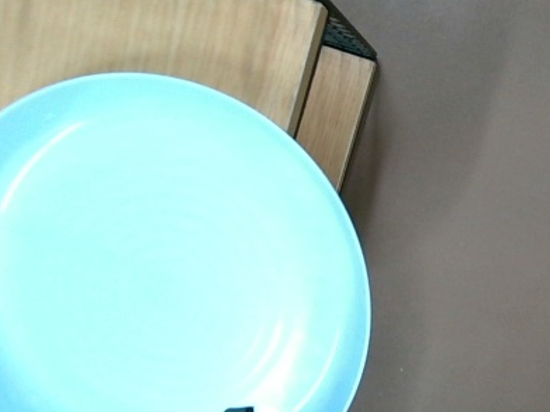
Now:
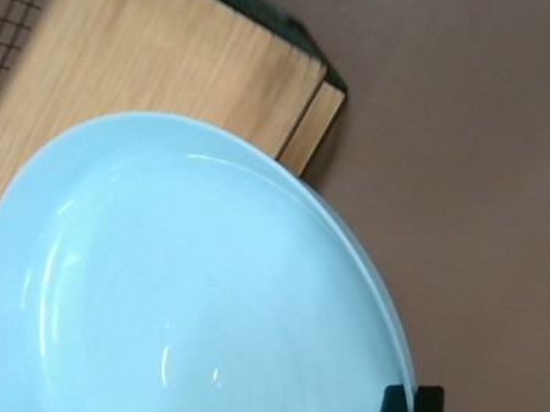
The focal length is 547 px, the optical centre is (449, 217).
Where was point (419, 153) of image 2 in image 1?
[485, 117]
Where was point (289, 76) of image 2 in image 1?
[274, 29]
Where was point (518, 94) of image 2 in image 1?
out of view
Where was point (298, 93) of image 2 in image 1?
[295, 47]
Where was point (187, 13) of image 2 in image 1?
out of view
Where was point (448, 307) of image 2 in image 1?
out of view
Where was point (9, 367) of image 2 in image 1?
out of view
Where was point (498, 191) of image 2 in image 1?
out of view
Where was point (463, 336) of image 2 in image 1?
out of view
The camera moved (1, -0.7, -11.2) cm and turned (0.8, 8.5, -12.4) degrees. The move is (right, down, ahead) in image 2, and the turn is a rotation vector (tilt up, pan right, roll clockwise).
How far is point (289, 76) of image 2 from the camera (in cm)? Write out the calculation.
Same point in image 1: (274, 29)
Lens distortion: small
Corrected for the turn = (274, 29) rotated by (-0.8, -8.5, 12.4) degrees = (229, -16)
Parallax in y = -16 - 76 = -92 px
Pixels from centre = -16 - 217 = -233 px
Depth = (focal length · move down - pixels from centre · move ahead) / parallax = (547 · (-0.7) - (-233) · (-11.2)) / (-92) = (-382.9 - 2609.6) / (-92) = -2992.5 / (-92) = 32.5 cm
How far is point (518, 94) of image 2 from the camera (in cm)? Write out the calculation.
Same point in image 1: out of view, so can't triangulate
Depth ≈ 49.8 cm
